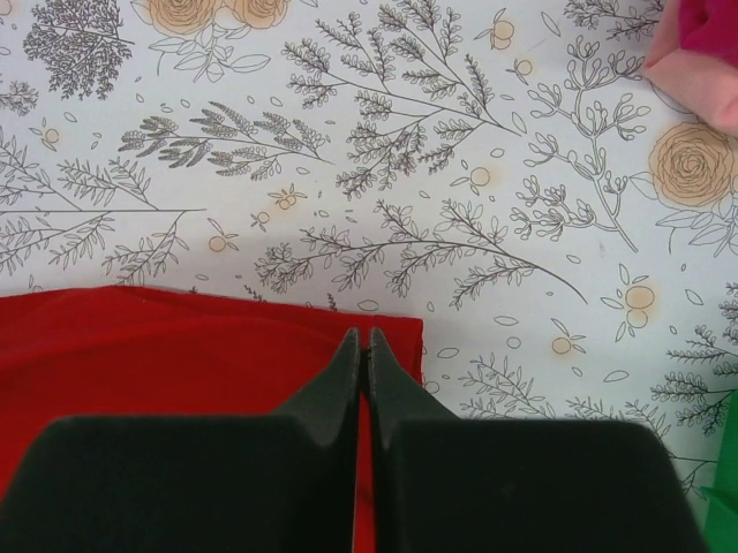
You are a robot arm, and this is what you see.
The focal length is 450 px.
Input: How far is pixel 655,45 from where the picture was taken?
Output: 0.20 m
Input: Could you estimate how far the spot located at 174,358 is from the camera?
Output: 0.23 m
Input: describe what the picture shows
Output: A dark gripper points at red fabric lying on a white surface printed with leafy branches and flowers, with pink fabric in the top right corner and something green at the lower right.
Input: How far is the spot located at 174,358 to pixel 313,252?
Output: 0.09 m
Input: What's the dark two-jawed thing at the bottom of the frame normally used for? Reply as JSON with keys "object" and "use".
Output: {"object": "gripper", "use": "grasping and holding items"}
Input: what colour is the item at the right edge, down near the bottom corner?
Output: It's bright green.
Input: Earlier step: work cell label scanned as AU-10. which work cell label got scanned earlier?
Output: AU-10
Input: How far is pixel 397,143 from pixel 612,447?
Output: 0.20 m
